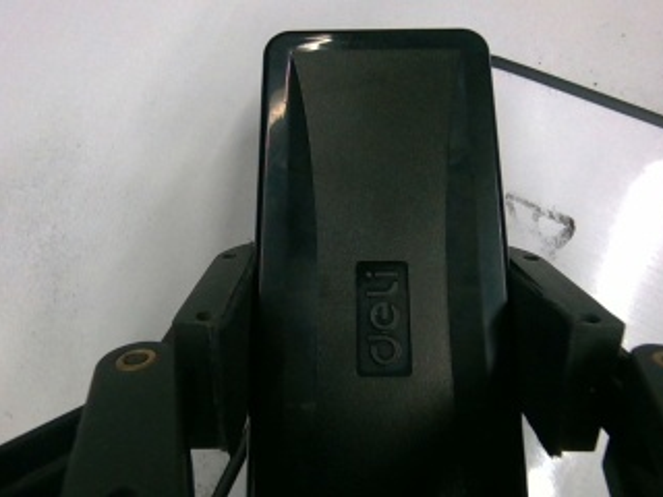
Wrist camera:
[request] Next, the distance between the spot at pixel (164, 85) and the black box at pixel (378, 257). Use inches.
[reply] 4.1 in or so.
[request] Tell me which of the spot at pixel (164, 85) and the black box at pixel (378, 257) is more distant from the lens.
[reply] The spot at pixel (164, 85) is further away.
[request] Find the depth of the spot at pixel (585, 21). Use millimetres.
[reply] Roughly 131 mm.
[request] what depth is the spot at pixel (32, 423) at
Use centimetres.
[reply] Maybe 12.7 cm.
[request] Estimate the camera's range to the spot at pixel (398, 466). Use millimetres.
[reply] I'd say 70 mm.
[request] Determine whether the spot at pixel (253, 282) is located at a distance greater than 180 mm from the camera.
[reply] Nope
